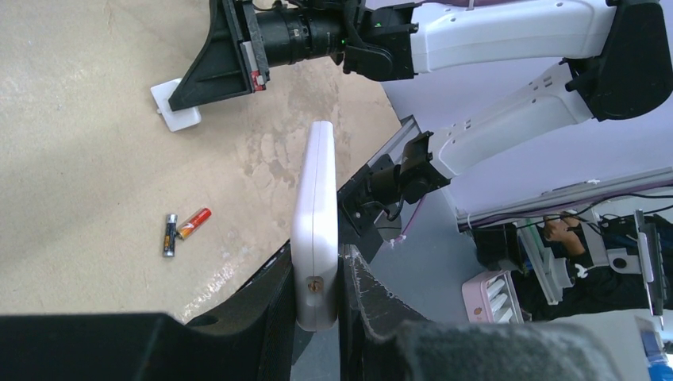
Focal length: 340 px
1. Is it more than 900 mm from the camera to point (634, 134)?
no
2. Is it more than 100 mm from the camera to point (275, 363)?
no
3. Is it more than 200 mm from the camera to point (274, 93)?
yes
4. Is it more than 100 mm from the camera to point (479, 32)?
yes
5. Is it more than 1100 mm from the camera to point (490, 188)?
no
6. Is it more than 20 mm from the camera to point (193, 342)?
yes
